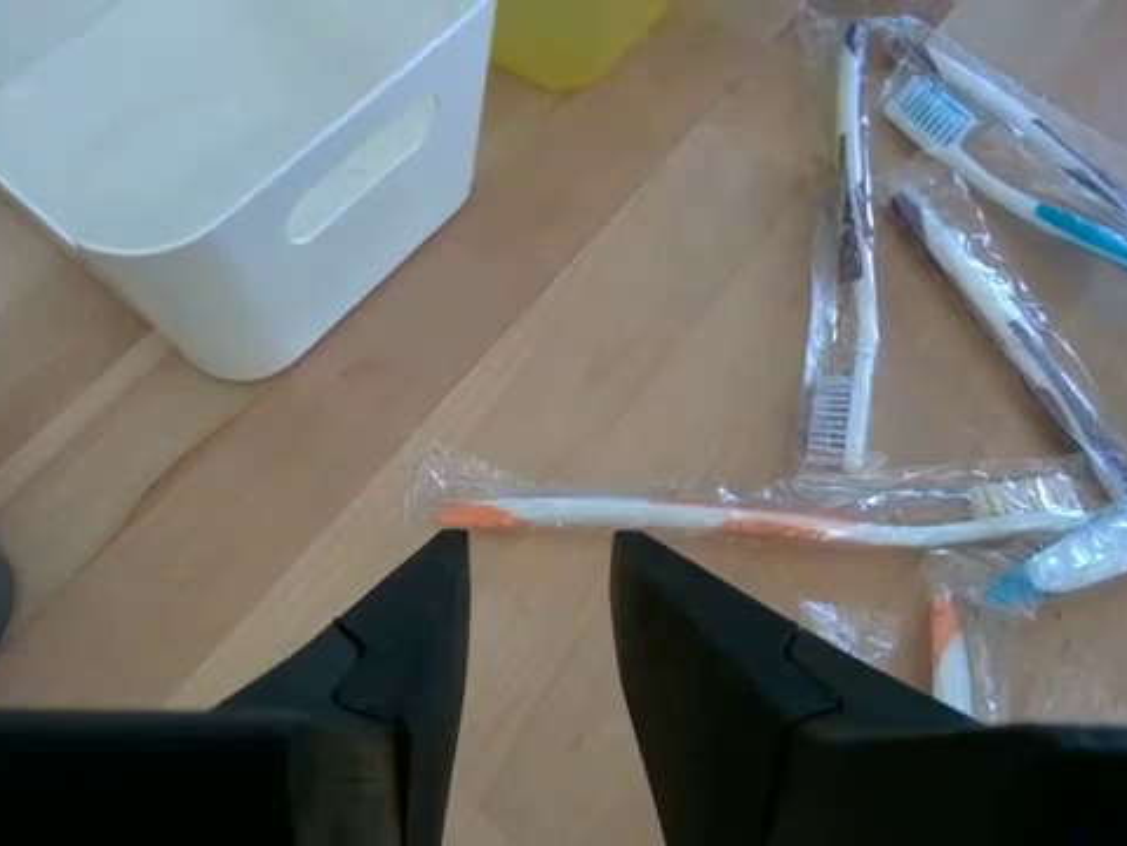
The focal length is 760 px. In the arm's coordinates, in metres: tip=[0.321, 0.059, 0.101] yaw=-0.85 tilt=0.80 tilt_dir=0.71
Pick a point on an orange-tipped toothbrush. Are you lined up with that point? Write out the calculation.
Orange-tipped toothbrush: pixel (740, 520)
Spot straight below the gripper: (501, 676)
Gap right in the picture ~ 0.068 m
Gap up in the picture ~ 0.040 m
Picture right, in the arm's axes = (cos(yaw), sin(yaw)) = (cos(-0.85), sin(-0.85)) = (0.660, -0.751)
Picture up, in the arm's axes = (-sin(yaw), cos(yaw)) = (0.751, 0.660)
Move = gap right * picture right + gap up * picture up = 0.068 * (0.660, -0.751) + 0.040 * (0.751, 0.660) = (0.075, -0.025) m
Target = tip + move = (0.321, 0.059) + (0.075, -0.025) = (0.396, 0.034) m
Distance to move = sqrt(0.075**2 + (-0.025)**2) = 0.079 m
Lined up (within 0.02 m)? 0.079 >= 0.02, so no
